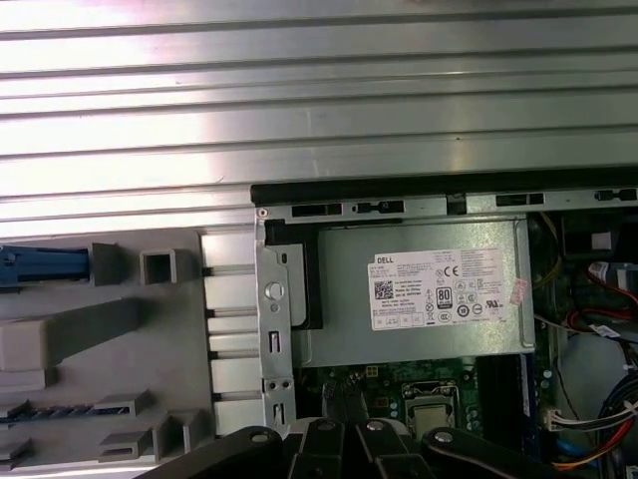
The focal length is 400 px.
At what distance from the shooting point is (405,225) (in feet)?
0.73

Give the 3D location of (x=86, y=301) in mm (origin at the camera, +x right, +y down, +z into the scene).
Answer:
(-215, 54, 362)

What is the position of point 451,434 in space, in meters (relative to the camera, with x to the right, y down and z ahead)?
(0.036, 0.053, 0.108)

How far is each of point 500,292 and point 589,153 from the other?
258mm

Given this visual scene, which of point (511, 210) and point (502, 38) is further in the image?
point (502, 38)

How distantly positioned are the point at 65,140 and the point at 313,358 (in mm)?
325

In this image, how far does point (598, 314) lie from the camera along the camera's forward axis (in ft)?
1.04

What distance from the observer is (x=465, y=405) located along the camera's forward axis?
35.8 centimetres

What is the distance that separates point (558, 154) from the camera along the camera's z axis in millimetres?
384

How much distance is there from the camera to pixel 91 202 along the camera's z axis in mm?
370

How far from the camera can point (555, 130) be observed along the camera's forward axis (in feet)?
1.26

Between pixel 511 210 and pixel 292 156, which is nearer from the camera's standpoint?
pixel 511 210

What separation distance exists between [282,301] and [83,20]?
359 mm

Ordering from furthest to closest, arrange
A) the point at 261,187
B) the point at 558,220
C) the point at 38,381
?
the point at 38,381, the point at 558,220, the point at 261,187

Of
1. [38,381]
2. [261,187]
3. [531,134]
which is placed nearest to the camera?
[261,187]

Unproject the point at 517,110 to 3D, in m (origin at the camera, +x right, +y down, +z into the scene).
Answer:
(0.195, -0.131, 0.384)

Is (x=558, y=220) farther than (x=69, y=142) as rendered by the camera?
No

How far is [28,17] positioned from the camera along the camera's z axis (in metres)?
0.37

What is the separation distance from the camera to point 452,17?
15.12 inches

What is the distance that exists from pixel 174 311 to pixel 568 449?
36.7 cm

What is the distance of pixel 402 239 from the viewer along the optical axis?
22.2 cm

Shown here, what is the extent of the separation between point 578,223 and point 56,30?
0.47m

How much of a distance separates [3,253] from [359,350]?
22.6cm
